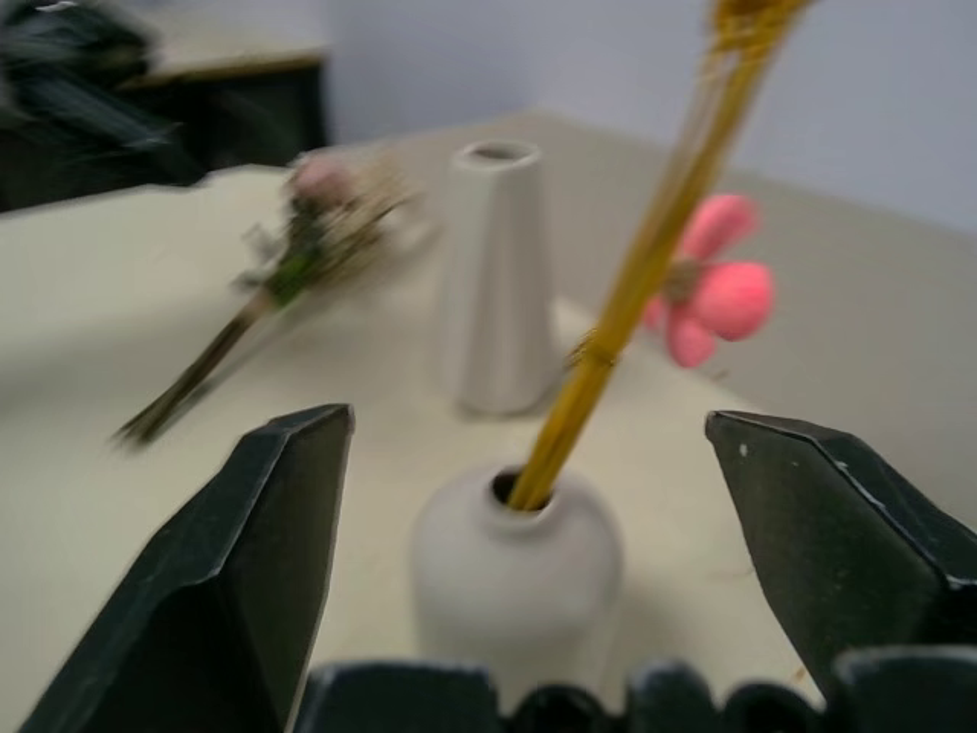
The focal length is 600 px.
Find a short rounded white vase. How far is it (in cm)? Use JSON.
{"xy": [516, 588], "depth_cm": 16.7}
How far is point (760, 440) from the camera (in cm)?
8.6
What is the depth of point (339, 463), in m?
0.10
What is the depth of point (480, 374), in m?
0.33
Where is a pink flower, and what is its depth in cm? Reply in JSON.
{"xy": [707, 301], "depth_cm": 15.7}
